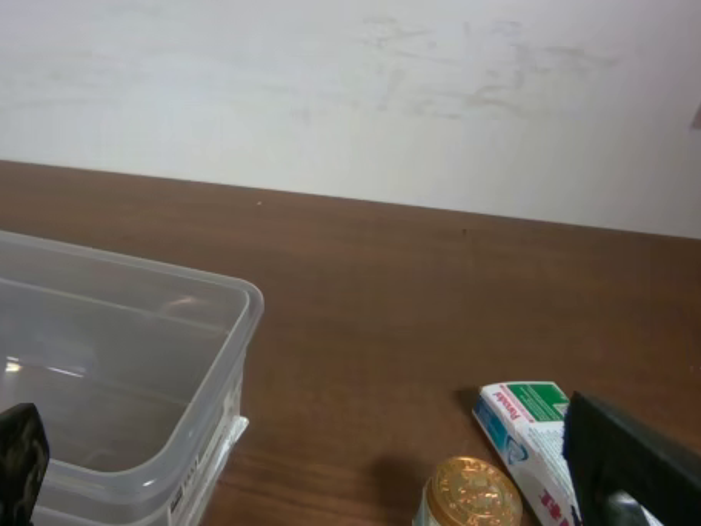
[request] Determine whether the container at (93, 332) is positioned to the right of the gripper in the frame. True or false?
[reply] false
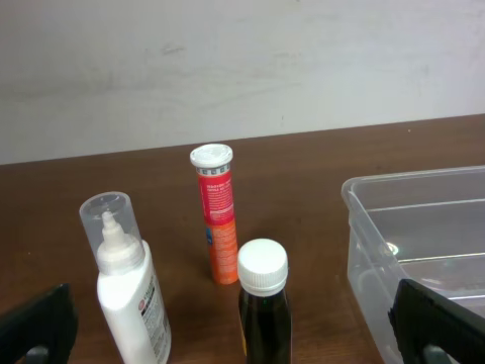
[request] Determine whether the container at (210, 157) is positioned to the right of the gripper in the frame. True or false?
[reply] false
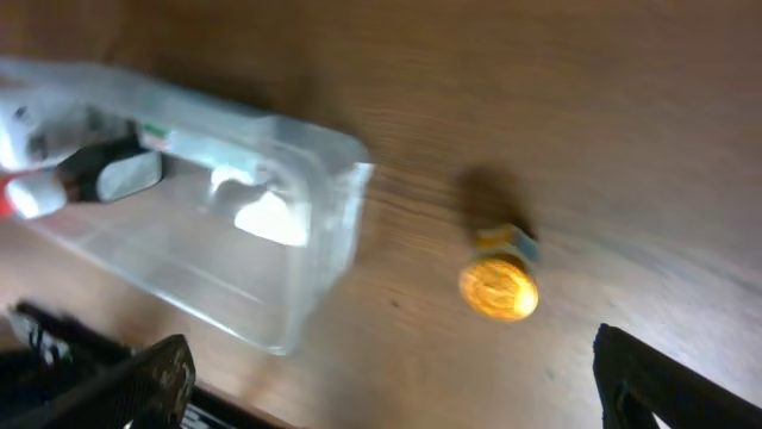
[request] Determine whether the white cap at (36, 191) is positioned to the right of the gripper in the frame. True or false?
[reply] false
